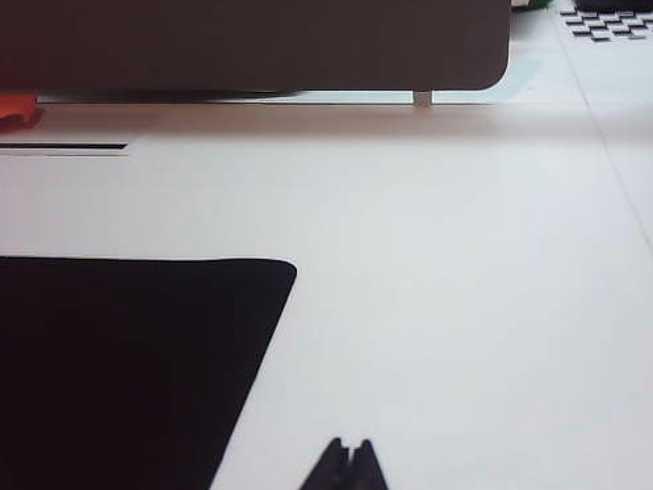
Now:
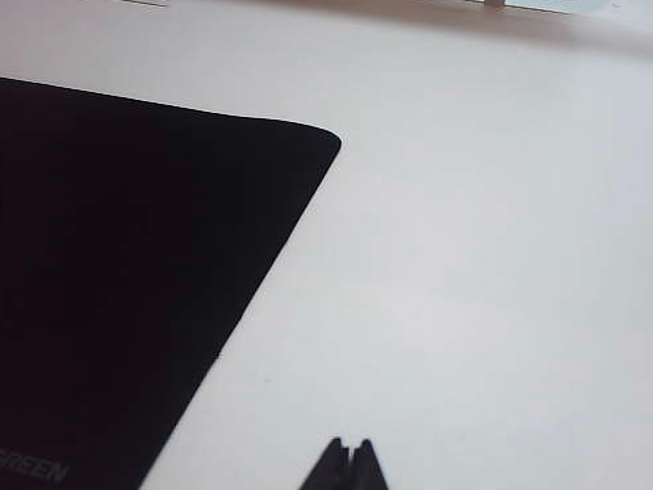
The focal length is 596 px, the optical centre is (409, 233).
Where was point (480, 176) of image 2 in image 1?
[421, 282]
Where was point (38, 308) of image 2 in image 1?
[47, 480]
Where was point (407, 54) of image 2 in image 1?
[349, 169]
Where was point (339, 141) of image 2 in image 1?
[294, 268]
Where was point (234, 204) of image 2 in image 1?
[207, 348]
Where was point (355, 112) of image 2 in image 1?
[306, 236]
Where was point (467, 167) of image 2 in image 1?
[409, 275]
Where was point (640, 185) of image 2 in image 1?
[560, 268]
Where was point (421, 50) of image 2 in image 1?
[360, 163]
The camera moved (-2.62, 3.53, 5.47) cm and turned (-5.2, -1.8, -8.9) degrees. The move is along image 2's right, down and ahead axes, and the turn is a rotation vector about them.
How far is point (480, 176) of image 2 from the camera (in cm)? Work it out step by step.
In image 1: (421, 282)
Lens distortion: small
With the camera's turn undone = (421, 282) rotated by (5.2, 1.8, 8.9) degrees = (436, 231)
Disparity in y = 231 - 176 = 55 px
Pixels from centre = 231 - 233 = -2 px
Depth = (focal length · move down - pixels from centre · move ahead) / disparity = (596 · 3.53 - (-2) · 5.47) / 55 = (2103.88 - (-10.94)) / 55 = 2114.82 / 55 = 38.5 cm
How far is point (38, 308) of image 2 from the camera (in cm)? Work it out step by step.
In image 1: (47, 480)
Lens distortion: small
With the camera's turn undone = (47, 480) rotated by (5.2, 1.8, 8.9) degrees = (54, 361)
Disparity in y = 361 - 308 = 53 px
Pixels from centre = 361 - 233 = 128 px
Depth = (focal length · move down - pixels from centre · move ahead) / disparity = (596 · 3.53 - 128 · 5.47) / 53 = (2103.88 - 700.16) / 53 = 1403.72 / 53 = 26.5 cm
